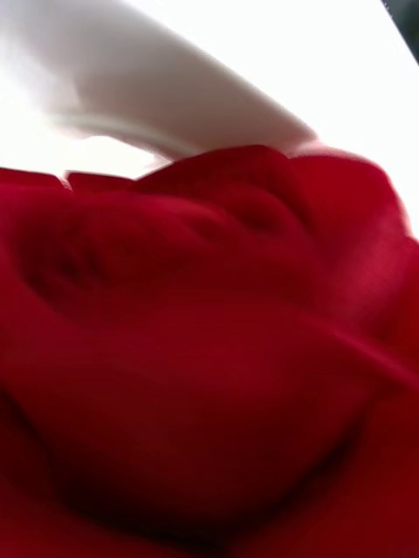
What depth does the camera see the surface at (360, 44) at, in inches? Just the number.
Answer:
9.5
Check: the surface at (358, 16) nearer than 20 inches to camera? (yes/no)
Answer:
yes
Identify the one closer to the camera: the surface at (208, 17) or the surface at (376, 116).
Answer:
surface at (208, 17)
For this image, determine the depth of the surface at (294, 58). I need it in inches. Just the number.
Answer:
7.9
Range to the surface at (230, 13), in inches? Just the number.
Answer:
6.6
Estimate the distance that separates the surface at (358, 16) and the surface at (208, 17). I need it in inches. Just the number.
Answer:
5.4
